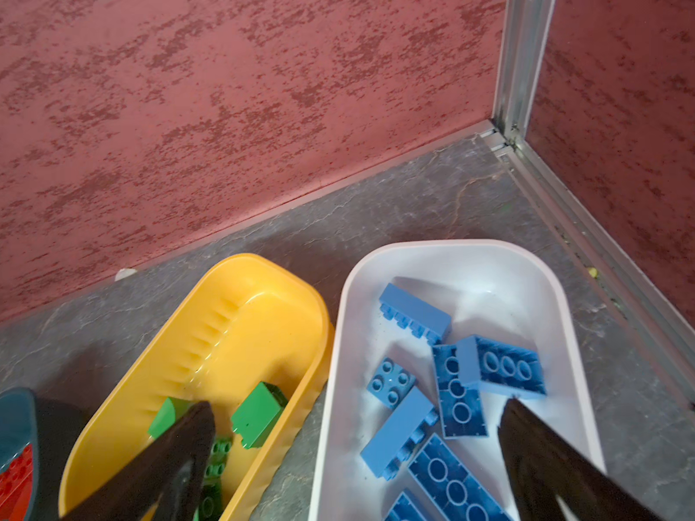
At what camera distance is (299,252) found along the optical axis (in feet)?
1.226

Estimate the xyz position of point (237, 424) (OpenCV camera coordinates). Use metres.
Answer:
(-0.095, 0.133, 0.259)

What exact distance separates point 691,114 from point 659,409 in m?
0.201

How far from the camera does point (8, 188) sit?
0.338 m

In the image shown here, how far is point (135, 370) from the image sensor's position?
282 mm

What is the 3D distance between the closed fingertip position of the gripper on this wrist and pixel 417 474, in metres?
0.162

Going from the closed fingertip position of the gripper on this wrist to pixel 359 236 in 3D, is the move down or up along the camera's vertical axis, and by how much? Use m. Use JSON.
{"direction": "up", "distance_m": 0.075}

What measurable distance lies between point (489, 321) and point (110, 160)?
437 millimetres

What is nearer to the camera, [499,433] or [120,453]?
[499,433]

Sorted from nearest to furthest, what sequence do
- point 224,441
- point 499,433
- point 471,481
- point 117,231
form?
point 499,433 < point 471,481 < point 224,441 < point 117,231

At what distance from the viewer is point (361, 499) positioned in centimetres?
23.3

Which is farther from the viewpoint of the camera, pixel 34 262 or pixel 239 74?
pixel 34 262

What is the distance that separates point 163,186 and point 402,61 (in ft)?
1.079

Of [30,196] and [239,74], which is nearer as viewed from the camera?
[239,74]

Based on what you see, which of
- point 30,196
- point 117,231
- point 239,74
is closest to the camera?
point 239,74

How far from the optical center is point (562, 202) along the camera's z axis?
1.165 ft

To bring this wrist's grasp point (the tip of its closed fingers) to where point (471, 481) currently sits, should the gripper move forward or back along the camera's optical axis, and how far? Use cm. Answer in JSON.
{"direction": "forward", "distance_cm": 10.7}

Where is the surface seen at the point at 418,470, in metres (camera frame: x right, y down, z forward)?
(0.052, 0.144, 0.216)

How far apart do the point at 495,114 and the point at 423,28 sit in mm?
167

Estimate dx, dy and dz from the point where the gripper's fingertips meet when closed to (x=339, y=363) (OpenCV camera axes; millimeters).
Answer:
(-6, 26, 134)

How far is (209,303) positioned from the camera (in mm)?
320

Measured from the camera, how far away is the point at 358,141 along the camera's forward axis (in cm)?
39.5

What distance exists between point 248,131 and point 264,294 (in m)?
0.182

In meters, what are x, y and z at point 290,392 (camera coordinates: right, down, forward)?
(-0.056, 0.121, 0.290)

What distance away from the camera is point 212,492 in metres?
0.260

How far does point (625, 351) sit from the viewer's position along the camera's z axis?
22.9 centimetres

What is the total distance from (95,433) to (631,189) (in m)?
0.540
